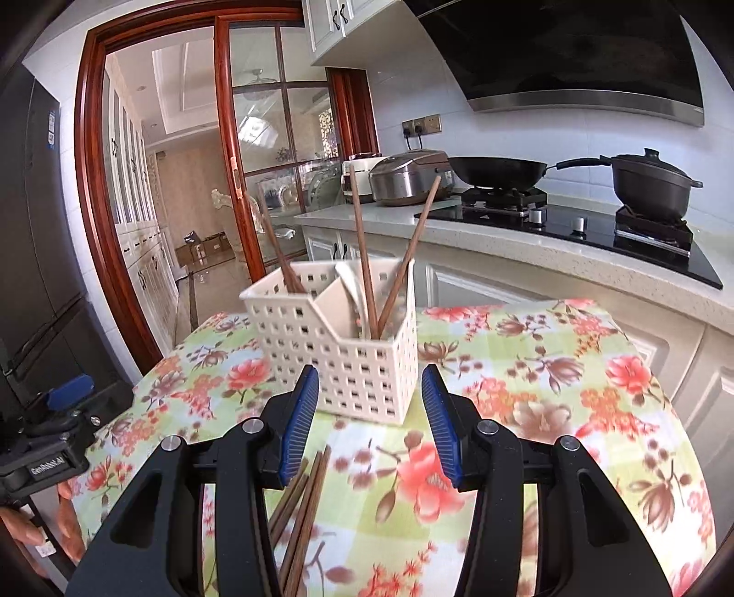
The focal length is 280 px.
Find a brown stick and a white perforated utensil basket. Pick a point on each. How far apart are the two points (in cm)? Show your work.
Brown stick: pixel (434, 189), depth ≈ 24.6 cm
White perforated utensil basket: pixel (368, 380), depth ≈ 24.5 cm
Gap in the image plane ≈ 18.5 cm
Depth gap = 24.6 - 24.5 = 0.1 cm
Straight-line distance = √(gap in the image plane² + depth gap²) = √(18.5² + 0.1²) = 18.5 cm
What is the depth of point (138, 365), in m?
1.047
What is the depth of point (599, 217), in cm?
57.6
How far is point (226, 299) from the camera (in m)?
2.769
